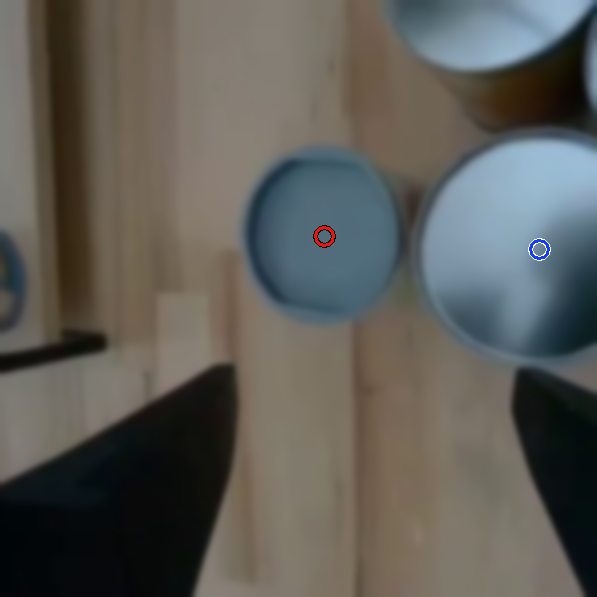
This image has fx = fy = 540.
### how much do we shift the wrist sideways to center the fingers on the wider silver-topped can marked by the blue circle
49 mm right

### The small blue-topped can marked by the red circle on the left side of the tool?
yes

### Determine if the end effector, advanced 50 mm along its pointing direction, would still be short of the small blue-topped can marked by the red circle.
yes

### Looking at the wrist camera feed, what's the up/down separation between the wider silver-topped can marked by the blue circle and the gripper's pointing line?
17 mm up

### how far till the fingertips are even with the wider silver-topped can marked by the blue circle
57 mm

